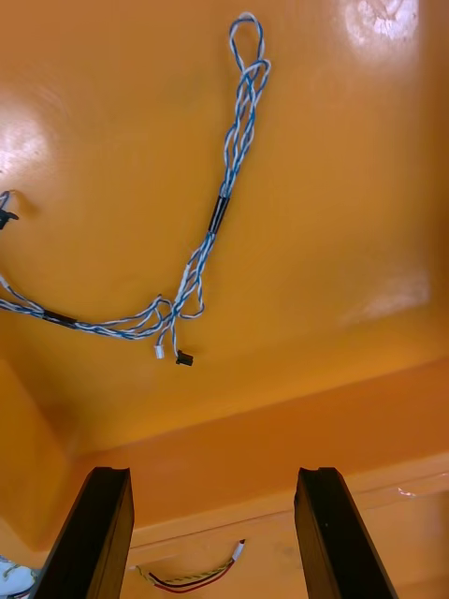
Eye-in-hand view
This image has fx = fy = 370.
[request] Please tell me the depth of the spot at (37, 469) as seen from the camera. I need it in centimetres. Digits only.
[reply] 23.7
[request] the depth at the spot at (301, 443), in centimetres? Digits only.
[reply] 23.0
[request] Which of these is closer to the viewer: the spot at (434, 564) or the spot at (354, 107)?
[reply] spot at (354, 107)
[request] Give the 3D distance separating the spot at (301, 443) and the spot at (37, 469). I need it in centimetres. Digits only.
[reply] 17.1
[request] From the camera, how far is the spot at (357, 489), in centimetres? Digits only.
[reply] 20.7
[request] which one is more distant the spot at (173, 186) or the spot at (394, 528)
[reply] spot at (394, 528)
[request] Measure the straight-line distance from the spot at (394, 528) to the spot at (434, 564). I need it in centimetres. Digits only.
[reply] 7.6
